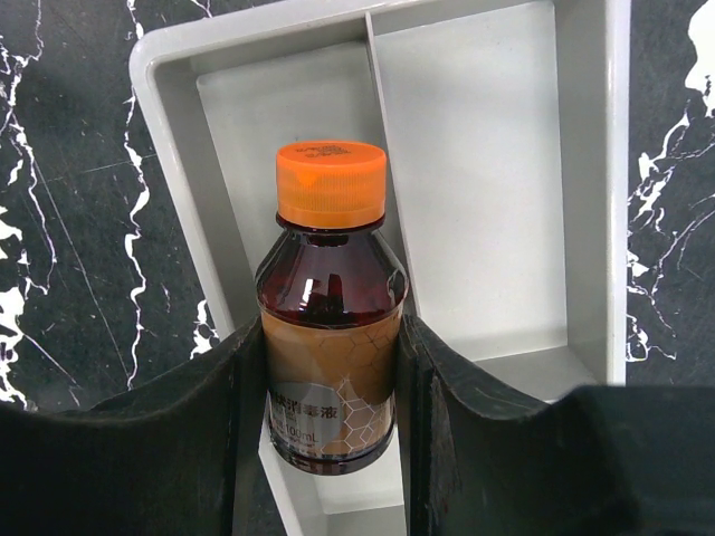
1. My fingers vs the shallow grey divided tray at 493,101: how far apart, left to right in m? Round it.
0.06 metres right
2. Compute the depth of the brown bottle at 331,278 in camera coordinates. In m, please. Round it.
approximately 0.11 metres
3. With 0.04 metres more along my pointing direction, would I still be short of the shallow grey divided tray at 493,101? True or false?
true
